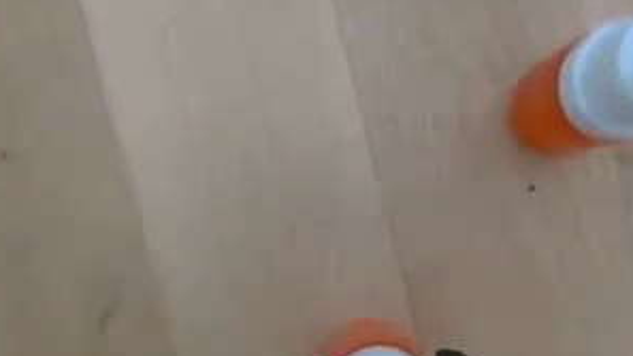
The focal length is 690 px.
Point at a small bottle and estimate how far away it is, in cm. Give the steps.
Pixel: (623, 79)
Edges: (607, 23), (629, 139)
Apparent size = sqrt((629 - 607)^2 + (139 - 23)^2) = 118 px
True size: about 1.7 cm
Depth = focal length * true size / apparent size = 690 * 1.7 / 118 = 9.9 cm
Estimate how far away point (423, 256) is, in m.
0.134
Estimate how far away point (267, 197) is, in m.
0.133
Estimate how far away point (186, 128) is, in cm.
13.2
